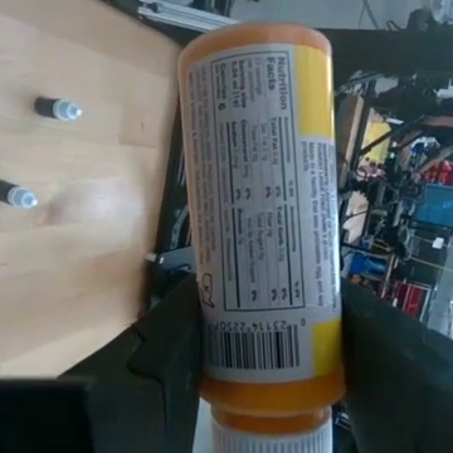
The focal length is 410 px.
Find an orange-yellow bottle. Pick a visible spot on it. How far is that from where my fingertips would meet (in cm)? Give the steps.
Where the fingertips would meet: at (255, 294), depth ≈ 10.9 cm
Orange-yellow bottle: at (256, 67), depth ≈ 8.1 cm
Ahead = object depth - fingertip depth = 8.1 - 10.9 = -2.8 cm
Right of the fingertips ≈ -0.3 cm
Down from the fingertips ≈ -5.0 cm
Distance = sqrt(ahead^2 + right^2 + down^2) = sqrt((-2.8)^2 + (-0.3)^2 + (-5.0)^2) = 5.7 cm
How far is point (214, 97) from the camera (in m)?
0.084
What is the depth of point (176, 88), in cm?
57.5
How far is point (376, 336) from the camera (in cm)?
7.2
